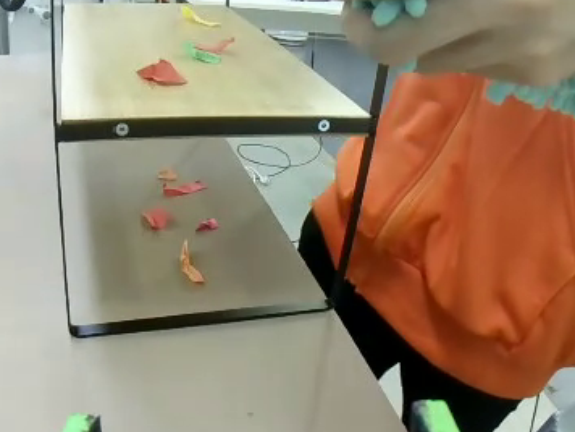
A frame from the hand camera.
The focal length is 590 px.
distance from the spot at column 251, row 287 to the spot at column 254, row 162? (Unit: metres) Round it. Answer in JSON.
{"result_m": 2.33}
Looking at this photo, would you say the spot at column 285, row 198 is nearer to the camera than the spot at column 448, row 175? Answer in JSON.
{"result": false}
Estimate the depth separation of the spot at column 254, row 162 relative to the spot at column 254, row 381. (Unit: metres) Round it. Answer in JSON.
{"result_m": 2.39}
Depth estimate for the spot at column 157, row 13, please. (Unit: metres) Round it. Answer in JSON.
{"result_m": 0.61}
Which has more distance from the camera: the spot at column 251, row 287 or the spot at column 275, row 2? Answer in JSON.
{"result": "spot at column 275, row 2"}
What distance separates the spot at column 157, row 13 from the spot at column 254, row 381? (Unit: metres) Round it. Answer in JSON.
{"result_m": 0.43}
